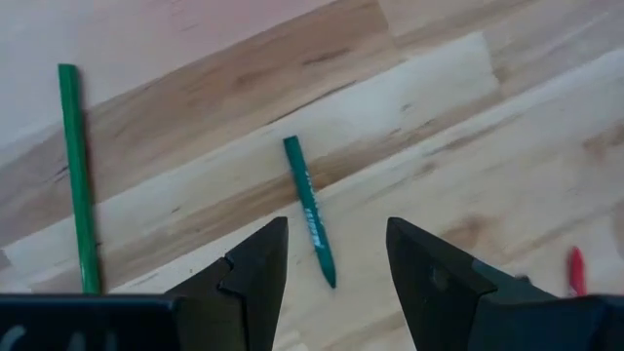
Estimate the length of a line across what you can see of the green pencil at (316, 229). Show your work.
Actual span ~ 9.0 cm
Opposite edges: (289, 137), (333, 287)
Span in pixels = sqrt((333 - 289)**2 + (287 - 137)**2) = 156 px
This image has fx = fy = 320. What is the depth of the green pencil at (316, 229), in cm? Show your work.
Distance = focal length * actual span / span in pixels = 320 * 9.0 / 156 = 18.5 cm
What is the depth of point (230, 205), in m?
0.171
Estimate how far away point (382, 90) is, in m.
0.174
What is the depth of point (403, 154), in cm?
18.0
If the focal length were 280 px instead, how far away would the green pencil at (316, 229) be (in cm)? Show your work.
Distance = focal length * actual span / span in pixels = 280 * 9.0 / 156 = 16.2 cm
